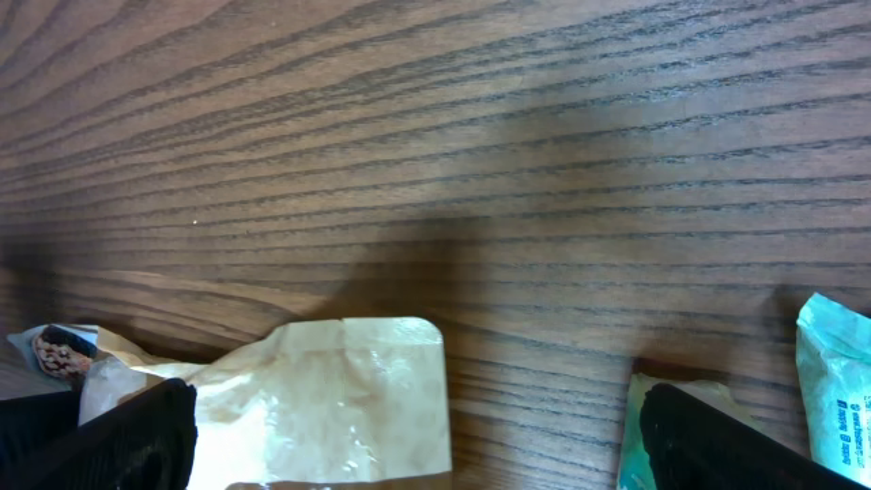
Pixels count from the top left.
fingertip approach offset of the teal packet at x=833, y=347	0.011 m
L/R offset from the gripper to the teal packet at x=833, y=347	Right by 0.093 m
